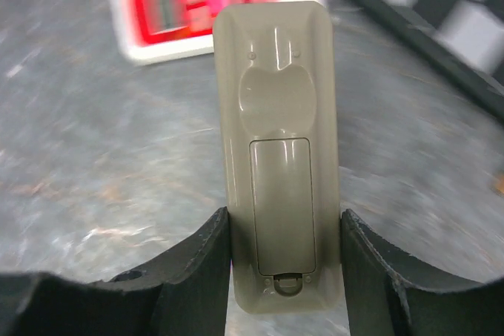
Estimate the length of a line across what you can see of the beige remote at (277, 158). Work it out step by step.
True span ≈ 4.6 cm
Opposite edges: (224, 161), (337, 155)
Span in pixels = √((337 - 224)² + (161 - 155)²) = 113 px
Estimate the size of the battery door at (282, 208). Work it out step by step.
True span ≈ 5.4 cm
Opposite edges: (279, 139), (286, 272)
Span in pixels = √((286 - 279)² + (272 - 139)²) = 133 px
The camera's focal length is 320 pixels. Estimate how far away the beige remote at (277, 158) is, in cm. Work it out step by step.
Depth = focal length · true span / span in pixels = 320 · 4.6 / 113 = 13.0 cm
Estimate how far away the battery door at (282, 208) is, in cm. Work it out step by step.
Depth = focal length · true span / span in pixels = 320 · 5.4 / 133 = 13.0 cm
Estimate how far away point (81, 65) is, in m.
0.22
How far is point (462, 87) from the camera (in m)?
0.22
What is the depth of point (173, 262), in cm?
8.5
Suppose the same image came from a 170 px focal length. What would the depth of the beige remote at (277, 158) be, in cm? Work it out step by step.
Depth = focal length · true span / span in pixels = 170 · 4.6 / 113 = 6.9 cm
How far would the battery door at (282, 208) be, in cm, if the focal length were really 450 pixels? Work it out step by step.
Depth = focal length · true span / span in pixels = 450 · 5.4 / 133 = 18.3 cm
